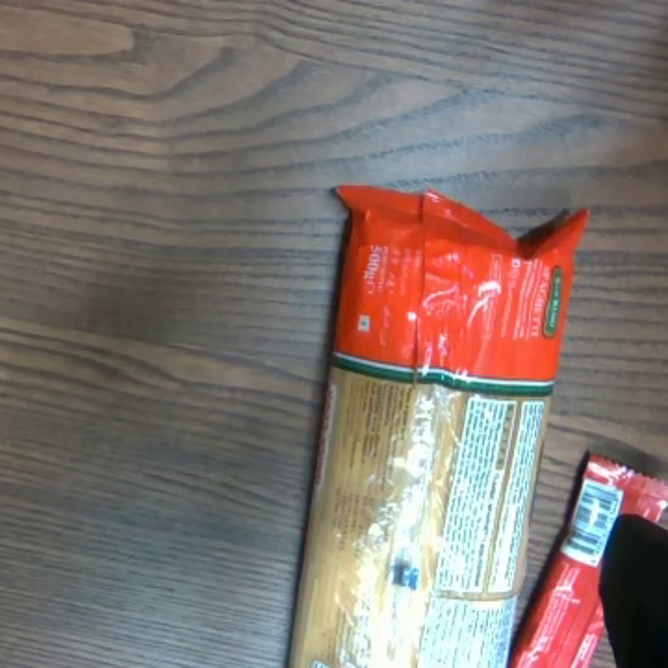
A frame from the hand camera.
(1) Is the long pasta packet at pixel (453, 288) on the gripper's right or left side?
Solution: right
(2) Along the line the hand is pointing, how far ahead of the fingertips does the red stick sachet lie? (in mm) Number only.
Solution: 98
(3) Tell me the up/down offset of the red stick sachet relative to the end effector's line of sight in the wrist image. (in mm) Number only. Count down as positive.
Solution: 149
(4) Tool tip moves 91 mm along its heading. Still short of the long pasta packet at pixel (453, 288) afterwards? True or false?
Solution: True.
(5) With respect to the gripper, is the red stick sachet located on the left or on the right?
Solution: right
